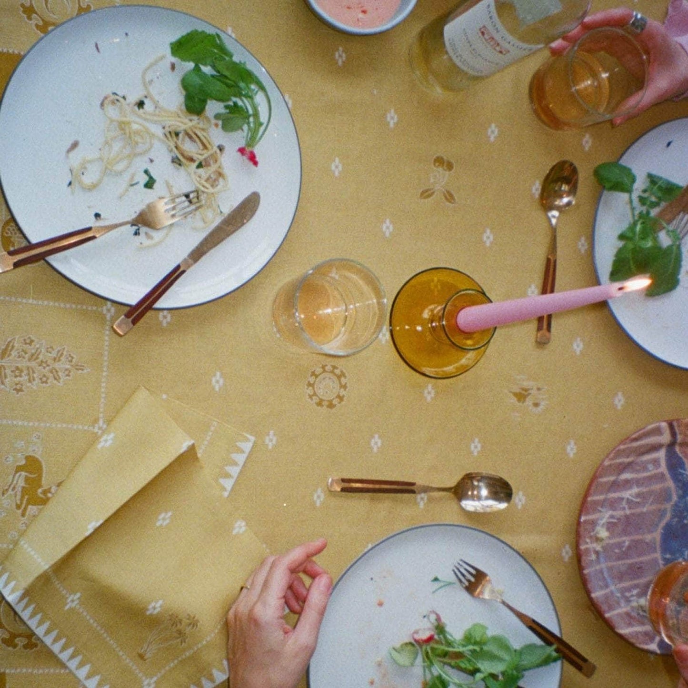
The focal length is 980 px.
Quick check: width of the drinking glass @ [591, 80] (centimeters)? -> About 7.3 cm.
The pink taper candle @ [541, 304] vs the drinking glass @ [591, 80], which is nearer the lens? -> The pink taper candle.
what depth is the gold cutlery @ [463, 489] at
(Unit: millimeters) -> About 872 mm.
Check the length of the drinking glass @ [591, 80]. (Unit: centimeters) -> About 11.3 cm.
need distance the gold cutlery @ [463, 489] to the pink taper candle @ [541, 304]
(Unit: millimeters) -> About 198 mm.
